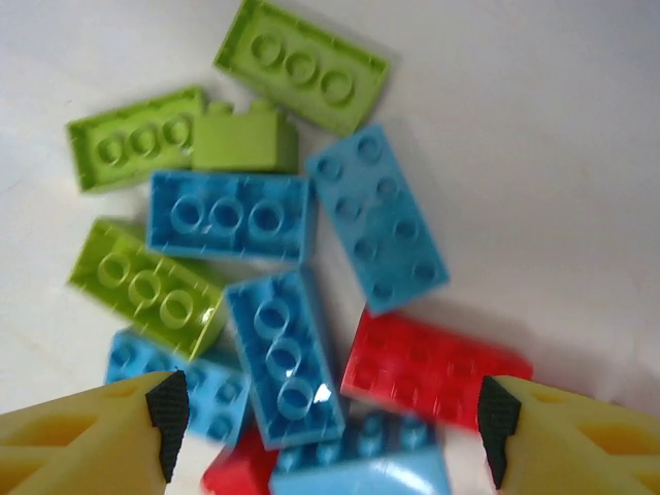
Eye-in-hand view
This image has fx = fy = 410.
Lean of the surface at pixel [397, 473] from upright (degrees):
89 degrees
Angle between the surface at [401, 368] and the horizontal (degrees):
2 degrees
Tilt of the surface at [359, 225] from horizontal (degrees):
4 degrees
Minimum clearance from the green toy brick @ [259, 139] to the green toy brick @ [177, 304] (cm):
3.8 cm
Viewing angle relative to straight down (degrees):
11 degrees
